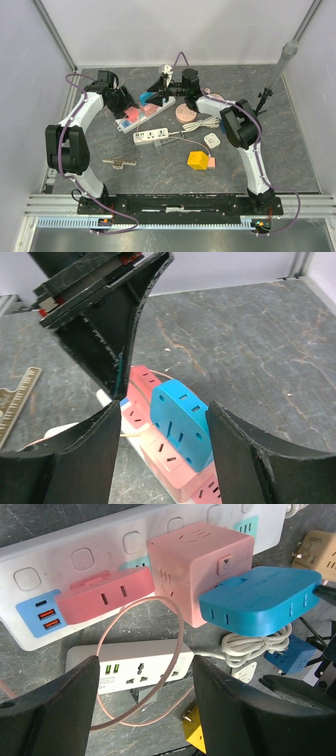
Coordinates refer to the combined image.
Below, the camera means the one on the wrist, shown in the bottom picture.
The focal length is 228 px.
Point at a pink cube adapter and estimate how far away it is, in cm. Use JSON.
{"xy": [197, 562], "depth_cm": 14.9}
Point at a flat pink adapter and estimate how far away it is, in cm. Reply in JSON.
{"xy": [103, 596], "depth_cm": 13.5}
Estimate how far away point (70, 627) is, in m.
0.20
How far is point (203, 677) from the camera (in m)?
0.12
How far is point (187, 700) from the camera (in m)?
0.42
